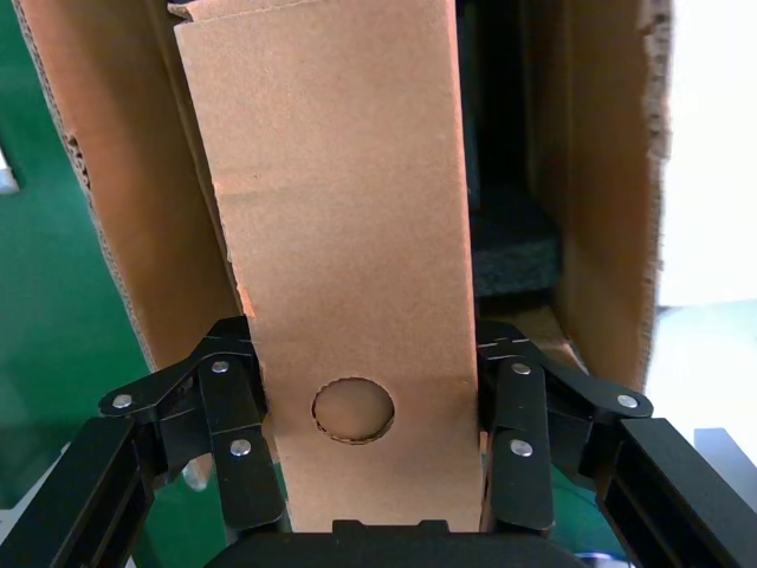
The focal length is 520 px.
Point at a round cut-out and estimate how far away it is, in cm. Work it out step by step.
Location: (354, 410)
Edge pixels: (311, 410), (394, 410)
Apparent size = 394 - 311 = 83 px
Real size: about 2.2 cm
Distance from the camera = focal length * real size / apparent size = 520 * 2.2 / 83 = 13.8 cm
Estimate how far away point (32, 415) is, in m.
1.69
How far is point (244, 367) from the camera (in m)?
0.13
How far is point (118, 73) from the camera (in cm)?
29.7
